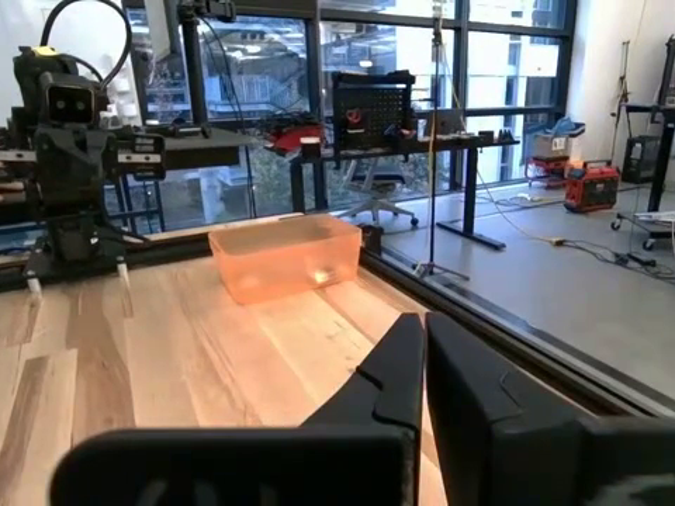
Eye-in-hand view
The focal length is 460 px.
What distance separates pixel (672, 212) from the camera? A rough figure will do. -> 3.2 m
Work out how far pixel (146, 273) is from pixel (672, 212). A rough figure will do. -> 3.7 m
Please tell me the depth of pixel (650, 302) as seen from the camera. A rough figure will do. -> 2.3 m
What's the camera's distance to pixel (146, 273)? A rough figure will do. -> 0.7 m
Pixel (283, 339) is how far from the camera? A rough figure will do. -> 0.5 m
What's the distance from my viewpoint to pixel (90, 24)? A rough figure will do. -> 2.5 m
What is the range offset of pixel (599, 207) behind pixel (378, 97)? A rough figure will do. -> 1.5 m
